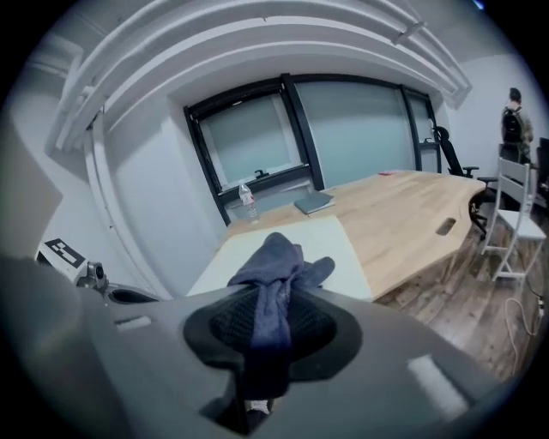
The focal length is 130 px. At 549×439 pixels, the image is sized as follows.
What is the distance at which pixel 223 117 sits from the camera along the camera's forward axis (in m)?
0.933

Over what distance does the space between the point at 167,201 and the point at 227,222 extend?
0.542 metres

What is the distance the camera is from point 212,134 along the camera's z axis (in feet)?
3.211

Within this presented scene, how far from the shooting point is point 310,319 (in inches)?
2.81

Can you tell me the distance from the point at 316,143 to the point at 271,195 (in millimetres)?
654

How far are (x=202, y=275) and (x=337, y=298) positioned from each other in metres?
0.301

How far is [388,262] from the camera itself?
20.4cm

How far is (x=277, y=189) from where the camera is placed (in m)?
1.190

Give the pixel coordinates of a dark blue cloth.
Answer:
(279, 267)

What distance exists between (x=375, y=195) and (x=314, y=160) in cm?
68.5

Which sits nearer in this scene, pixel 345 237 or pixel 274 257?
pixel 274 257

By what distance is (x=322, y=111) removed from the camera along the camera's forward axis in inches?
38.90

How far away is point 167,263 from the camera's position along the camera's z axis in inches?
37.70

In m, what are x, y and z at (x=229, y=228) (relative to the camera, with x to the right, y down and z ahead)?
(-0.270, 0.052, 0.741)

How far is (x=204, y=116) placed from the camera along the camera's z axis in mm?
866

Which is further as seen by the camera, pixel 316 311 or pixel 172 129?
pixel 172 129

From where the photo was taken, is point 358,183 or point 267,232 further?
point 358,183

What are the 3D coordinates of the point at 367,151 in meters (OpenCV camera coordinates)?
(1.007, -0.747, 1.143)
